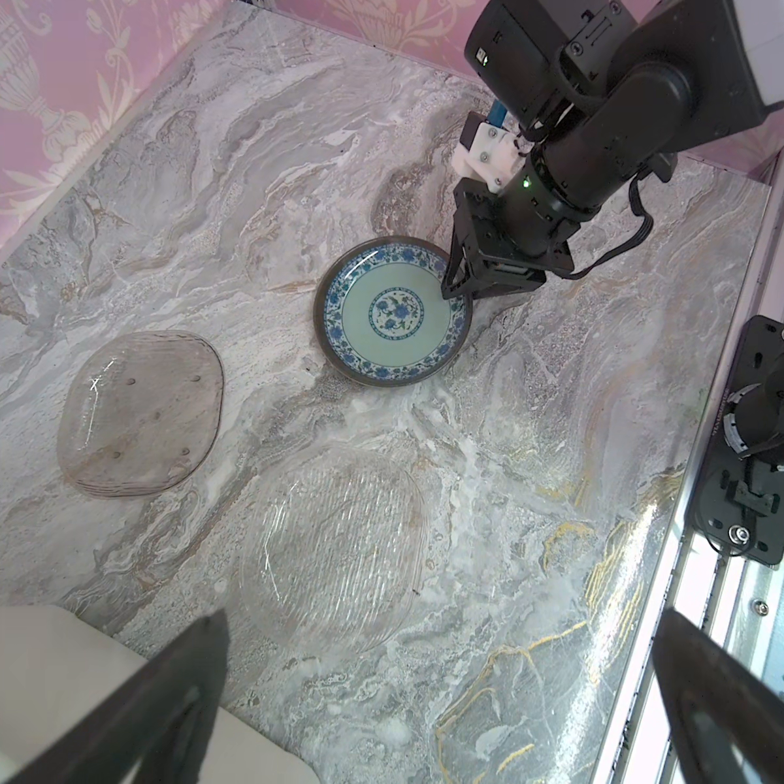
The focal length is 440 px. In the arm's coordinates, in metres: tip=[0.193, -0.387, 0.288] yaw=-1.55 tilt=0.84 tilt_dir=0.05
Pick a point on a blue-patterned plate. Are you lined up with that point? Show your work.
Blue-patterned plate: at (389, 330)
Where the gripper would land if it went straight down: (445, 587)
Gap right in the image: about -0.053 m
Gap up in the image: about 0.213 m
Image right, in the arm's axes = (cos(yaw), sin(yaw)) = (cos(-1.55), sin(-1.55)) = (0.021, -1.000)
Image up, in the arm's axes = (-sin(yaw), cos(yaw)) = (1.000, 0.021)
Move = gap right * image right + gap up * image up = -0.053 * (0.021, -1.000) + 0.213 * (1.000, 0.021) = (0.212, 0.057) m
New position = tip + move = (0.193, -0.387) + (0.212, 0.057) = (0.405, -0.330) m
Distance to move = sqrt(0.212^2 + 0.057^2) = 0.220 m
Lined up (within 0.02 m)? 0.220 >= 0.02, so no
